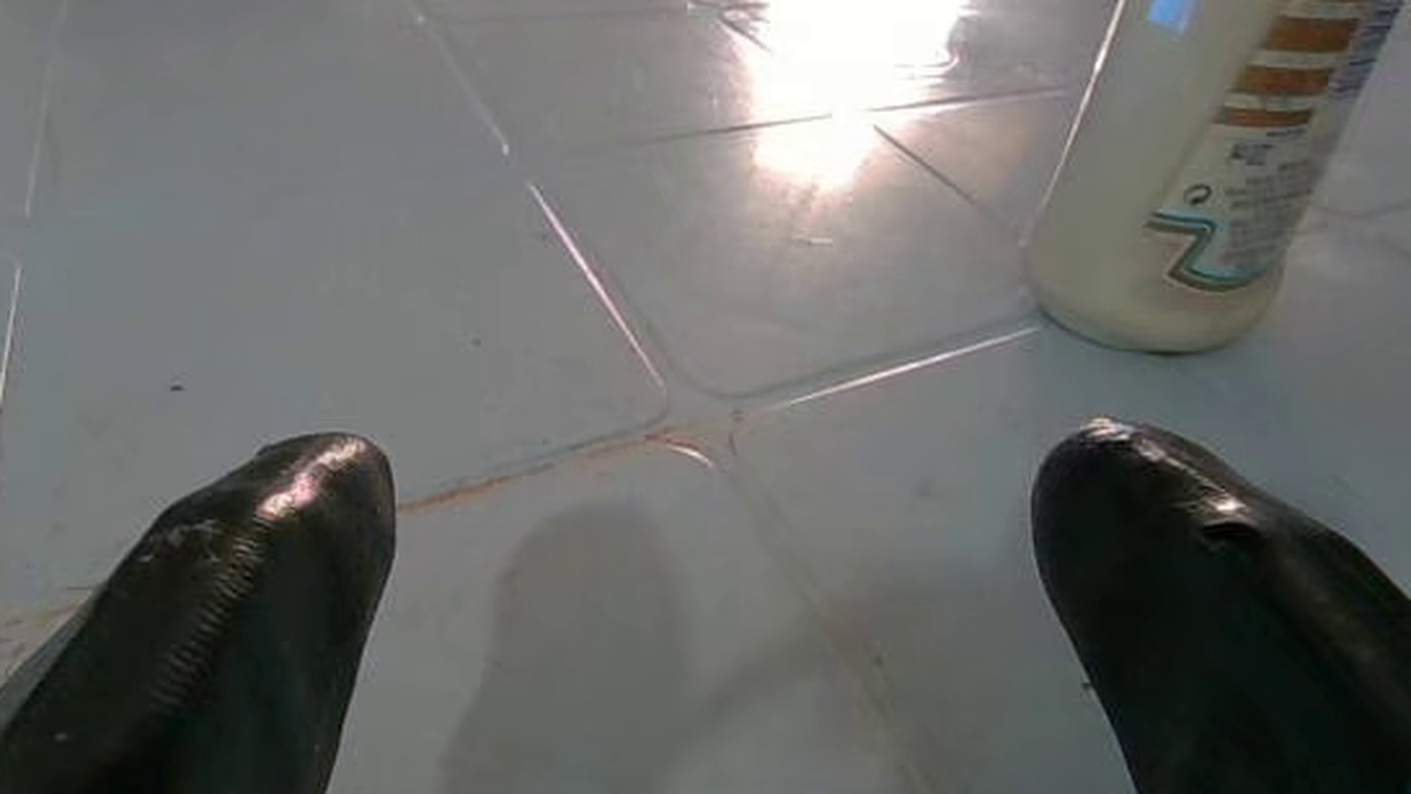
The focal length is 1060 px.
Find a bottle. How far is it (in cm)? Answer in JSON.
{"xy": [1228, 60], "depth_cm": 19.1}
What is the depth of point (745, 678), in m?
0.15
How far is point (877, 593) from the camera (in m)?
0.16
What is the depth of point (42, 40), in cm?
33.0
